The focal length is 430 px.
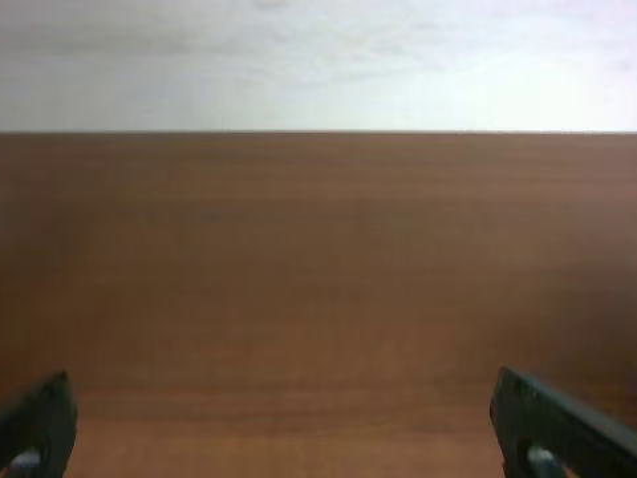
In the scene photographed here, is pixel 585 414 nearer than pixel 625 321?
Yes

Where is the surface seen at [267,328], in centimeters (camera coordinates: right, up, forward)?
(-4.7, -8.1, 38.8)

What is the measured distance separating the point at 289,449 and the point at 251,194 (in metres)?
0.295

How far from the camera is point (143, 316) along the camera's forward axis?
1.274 feet

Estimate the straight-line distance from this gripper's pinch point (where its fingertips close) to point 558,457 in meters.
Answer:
0.053

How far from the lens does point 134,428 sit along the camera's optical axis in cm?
31.9

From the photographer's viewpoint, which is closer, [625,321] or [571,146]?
[625,321]

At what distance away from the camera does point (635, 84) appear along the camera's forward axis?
59.7 cm

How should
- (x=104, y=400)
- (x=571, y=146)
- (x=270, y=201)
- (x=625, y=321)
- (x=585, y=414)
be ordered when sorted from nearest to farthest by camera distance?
(x=585, y=414)
(x=104, y=400)
(x=625, y=321)
(x=270, y=201)
(x=571, y=146)

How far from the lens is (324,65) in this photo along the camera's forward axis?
55.6 cm

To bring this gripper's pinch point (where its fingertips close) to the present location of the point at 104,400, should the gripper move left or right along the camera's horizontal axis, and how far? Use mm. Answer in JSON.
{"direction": "left", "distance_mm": 164}

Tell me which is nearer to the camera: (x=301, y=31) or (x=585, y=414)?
(x=585, y=414)

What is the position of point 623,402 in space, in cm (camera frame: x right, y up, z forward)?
(24.2, -13.1, 36.1)

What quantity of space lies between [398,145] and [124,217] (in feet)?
1.210

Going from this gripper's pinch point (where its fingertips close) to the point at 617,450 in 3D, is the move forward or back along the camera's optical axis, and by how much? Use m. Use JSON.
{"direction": "back", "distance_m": 0.030}

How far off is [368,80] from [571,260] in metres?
0.322

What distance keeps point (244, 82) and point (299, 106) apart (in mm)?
80

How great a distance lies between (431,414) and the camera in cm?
34.3

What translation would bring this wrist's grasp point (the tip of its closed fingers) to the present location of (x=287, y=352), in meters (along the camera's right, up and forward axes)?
(-0.019, -0.064, 0.278)

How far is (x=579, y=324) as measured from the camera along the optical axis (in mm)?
412

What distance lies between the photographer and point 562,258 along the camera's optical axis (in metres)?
0.468

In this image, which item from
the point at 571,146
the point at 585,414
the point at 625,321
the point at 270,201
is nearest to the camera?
the point at 585,414

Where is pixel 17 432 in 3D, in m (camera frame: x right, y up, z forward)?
(-0.053, -0.034, 0.071)

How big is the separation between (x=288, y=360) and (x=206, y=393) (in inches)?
2.87

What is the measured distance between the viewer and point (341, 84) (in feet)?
1.884

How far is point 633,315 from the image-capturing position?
1.387ft

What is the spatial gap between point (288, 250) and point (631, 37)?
0.496 metres
